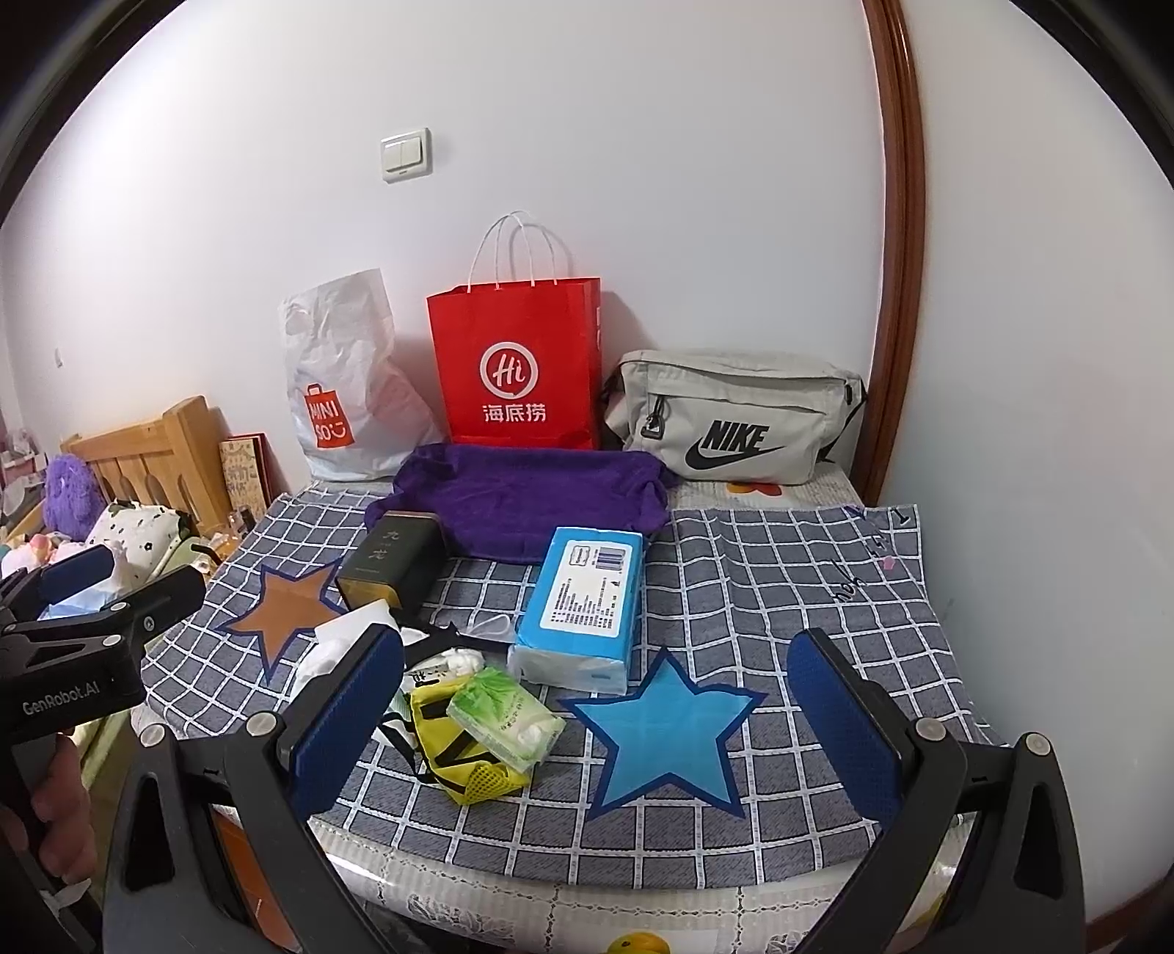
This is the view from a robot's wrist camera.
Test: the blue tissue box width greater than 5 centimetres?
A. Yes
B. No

A

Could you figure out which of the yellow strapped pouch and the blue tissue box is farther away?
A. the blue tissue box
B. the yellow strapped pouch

A

